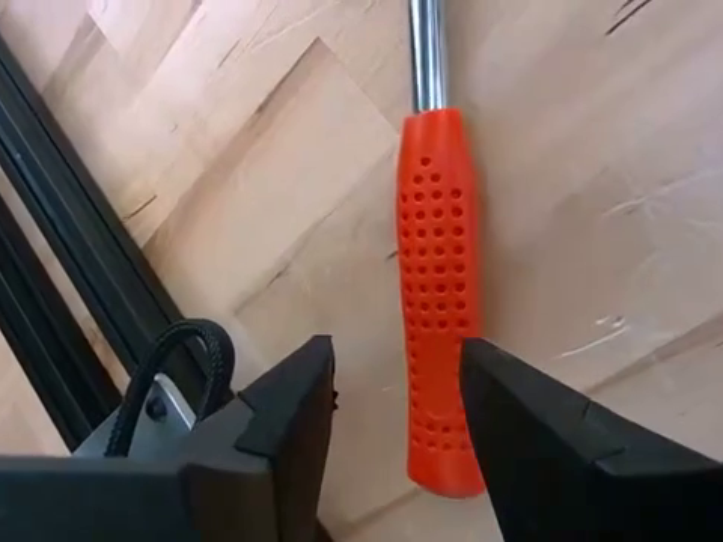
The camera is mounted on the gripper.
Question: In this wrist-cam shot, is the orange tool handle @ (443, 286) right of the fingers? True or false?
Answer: True

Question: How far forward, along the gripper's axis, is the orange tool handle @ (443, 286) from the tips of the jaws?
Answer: Around 2.5 cm to go.

